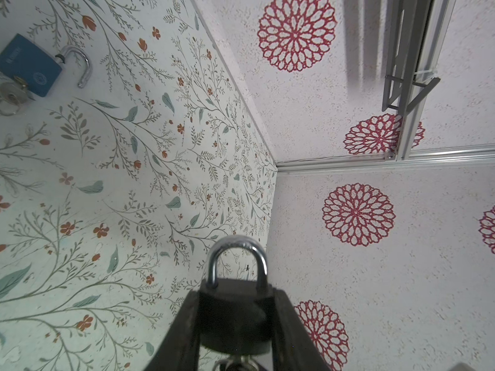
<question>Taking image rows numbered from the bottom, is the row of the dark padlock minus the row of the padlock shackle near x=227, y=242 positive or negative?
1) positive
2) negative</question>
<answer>2) negative</answer>
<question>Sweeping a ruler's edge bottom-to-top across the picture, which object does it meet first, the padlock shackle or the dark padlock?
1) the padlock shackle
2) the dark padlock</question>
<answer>2) the dark padlock</answer>
